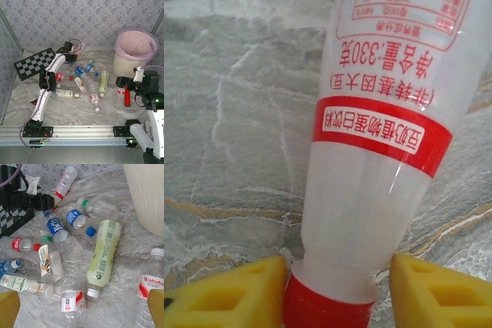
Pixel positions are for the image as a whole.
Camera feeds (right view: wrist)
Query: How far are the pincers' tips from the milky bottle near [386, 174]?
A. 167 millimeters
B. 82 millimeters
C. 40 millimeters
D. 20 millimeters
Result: C.
